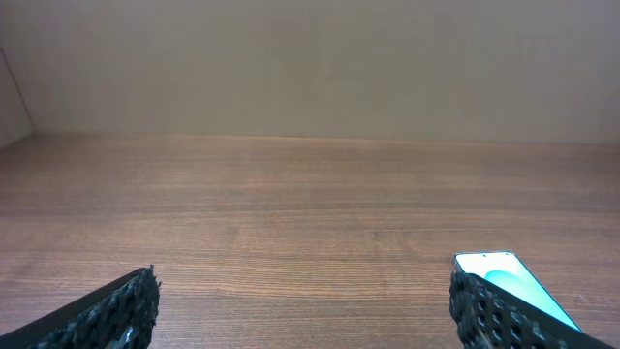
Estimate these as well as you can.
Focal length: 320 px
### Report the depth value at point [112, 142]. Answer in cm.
59.9cm.

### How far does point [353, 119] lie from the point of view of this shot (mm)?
618mm.

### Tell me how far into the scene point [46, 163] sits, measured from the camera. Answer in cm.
51.9cm.

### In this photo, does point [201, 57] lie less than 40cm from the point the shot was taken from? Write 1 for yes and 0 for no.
0

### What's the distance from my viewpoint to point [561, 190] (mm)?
481mm.

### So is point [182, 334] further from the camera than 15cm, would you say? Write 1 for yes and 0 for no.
1

